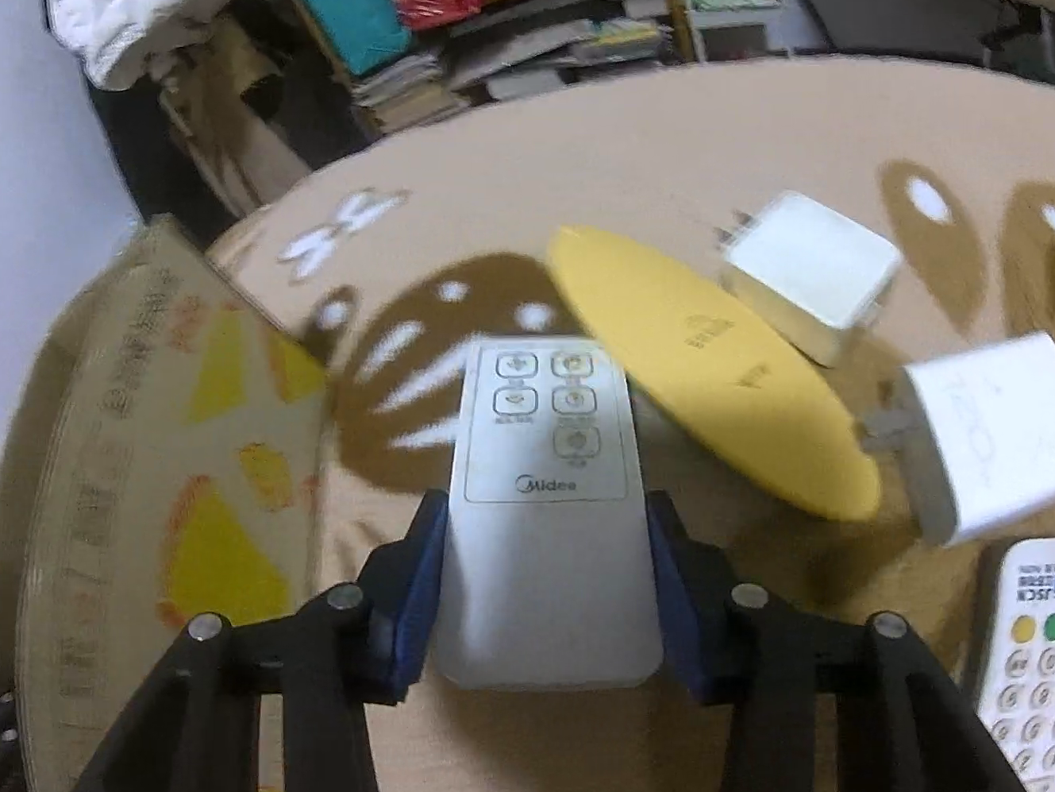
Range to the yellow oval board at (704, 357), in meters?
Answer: 0.141 meters
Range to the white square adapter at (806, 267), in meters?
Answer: 0.141 meters
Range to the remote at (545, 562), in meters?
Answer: 0.105 meters
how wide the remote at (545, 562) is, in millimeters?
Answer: 47 millimeters
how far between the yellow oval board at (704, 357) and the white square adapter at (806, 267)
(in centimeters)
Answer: 4.7 centimeters
